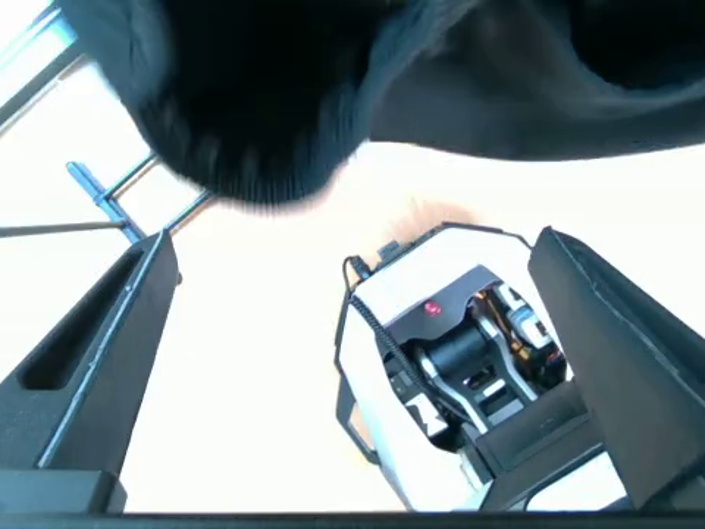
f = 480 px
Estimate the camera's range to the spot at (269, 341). 1.23 m.
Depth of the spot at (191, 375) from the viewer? 1.24 m.
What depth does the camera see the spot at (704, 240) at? 1.26 m.
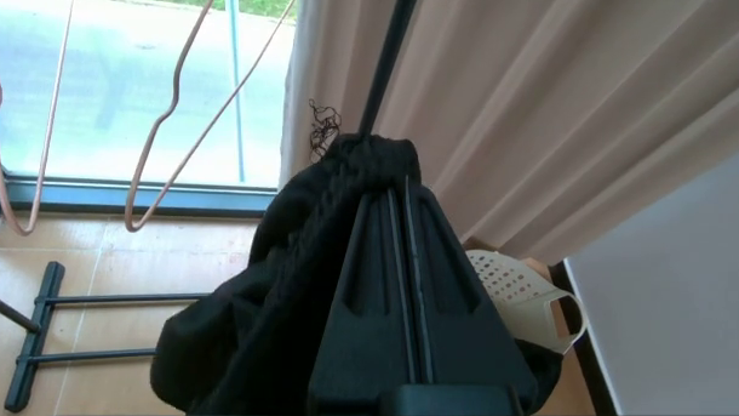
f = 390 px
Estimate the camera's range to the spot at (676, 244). 1.10 m.
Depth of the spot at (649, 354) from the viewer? 1.17 m.
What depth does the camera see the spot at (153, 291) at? 1.14 m.
